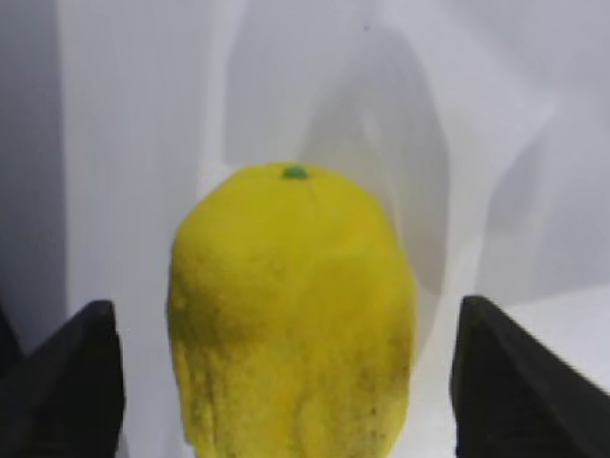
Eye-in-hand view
Q: Let me know the depth of the white counter at pixel (538, 102). Report lengths in mm. Return JSON.
A: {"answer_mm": 123}
Q: From where this photo was taken, how far away is the oval bright yellow lemon at pixel (293, 345)? Report lengths in mm. Return JSON.
A: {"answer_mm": 118}
Q: Any idea how far pixel (45, 324) is from the white counter at pixel (538, 102)? Report lengths in mm. Return JSON.
A: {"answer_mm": 149}
Q: Is pixel (514, 338) nearer to the camera than pixel (11, 268), or the other way round? Return JSON.
A: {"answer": "pixel (514, 338)"}
Q: in the picture how much farther away pixel (193, 102) is than pixel (359, 395)
Report lengths in mm. Return JSON.
A: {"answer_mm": 33}
Q: Of pixel (147, 73) and pixel (70, 239), which sits deeper in the scene? Return JSON.
A: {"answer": "pixel (70, 239)"}
Q: Let me know the depth of pixel (45, 324). Report lengths in mm. Return JSON.
A: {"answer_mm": 200}
Q: Report the point-to-point distance between the oval bright yellow lemon at pixel (293, 345) and pixel (359, 395). Report lengths in mm. Return JSON.
A: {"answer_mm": 15}
